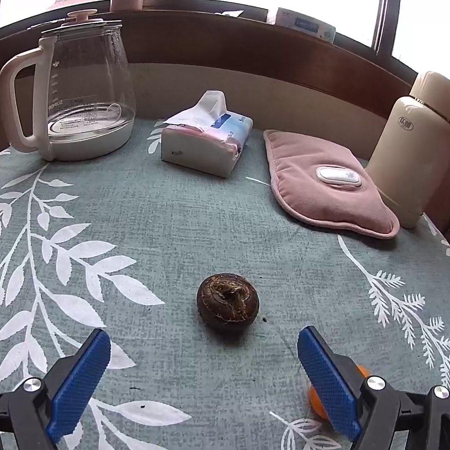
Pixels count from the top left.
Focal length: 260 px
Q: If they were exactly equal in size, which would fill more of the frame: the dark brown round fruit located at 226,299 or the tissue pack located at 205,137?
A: the dark brown round fruit
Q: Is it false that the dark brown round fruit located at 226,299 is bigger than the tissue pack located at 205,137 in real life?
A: yes
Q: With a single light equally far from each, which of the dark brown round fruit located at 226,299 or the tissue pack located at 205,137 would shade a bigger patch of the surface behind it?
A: the tissue pack
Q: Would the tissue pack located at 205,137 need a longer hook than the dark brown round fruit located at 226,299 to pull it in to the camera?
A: yes
